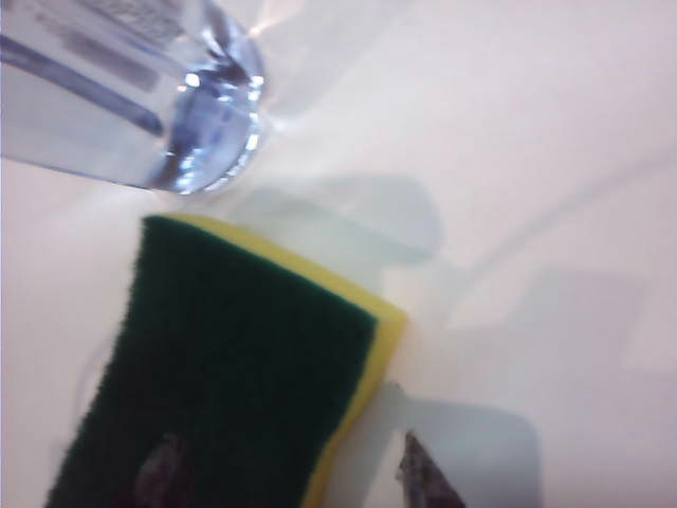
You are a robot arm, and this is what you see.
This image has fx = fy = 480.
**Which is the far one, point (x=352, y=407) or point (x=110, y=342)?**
Point (x=110, y=342)

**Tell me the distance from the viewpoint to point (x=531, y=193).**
~0.124 metres

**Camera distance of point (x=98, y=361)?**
~0.175 metres

